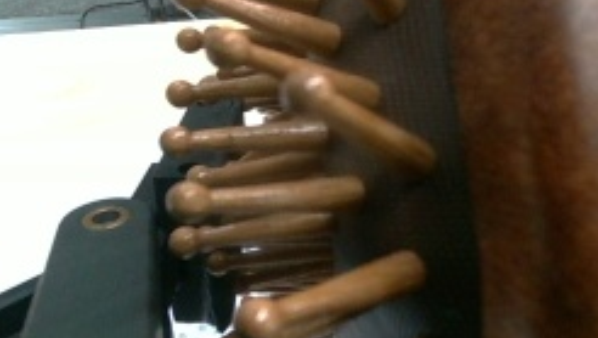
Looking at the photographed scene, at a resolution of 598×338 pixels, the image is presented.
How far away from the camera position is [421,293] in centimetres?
7.0

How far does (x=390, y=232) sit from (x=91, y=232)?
0.149 feet

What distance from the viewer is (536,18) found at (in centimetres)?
4.8

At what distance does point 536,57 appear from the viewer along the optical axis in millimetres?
48

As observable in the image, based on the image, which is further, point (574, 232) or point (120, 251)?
point (120, 251)

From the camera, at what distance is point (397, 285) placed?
67mm

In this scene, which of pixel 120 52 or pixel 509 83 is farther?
pixel 120 52

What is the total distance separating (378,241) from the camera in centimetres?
7.7

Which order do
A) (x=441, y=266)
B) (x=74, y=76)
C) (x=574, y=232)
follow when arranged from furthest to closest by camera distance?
(x=74, y=76), (x=441, y=266), (x=574, y=232)

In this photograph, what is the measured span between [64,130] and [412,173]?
0.293 meters

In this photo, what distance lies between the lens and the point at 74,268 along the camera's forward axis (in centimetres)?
7.3

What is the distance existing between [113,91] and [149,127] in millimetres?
38

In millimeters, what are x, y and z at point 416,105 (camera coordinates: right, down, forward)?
(15, -8, 69)

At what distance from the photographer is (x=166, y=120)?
0.360 meters

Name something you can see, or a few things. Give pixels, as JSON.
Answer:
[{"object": "round-tipped bristles", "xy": [278, 134]}]

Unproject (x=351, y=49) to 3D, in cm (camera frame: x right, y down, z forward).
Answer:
(0.8, -1.8, 8.1)

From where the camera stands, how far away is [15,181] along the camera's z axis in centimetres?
27.8
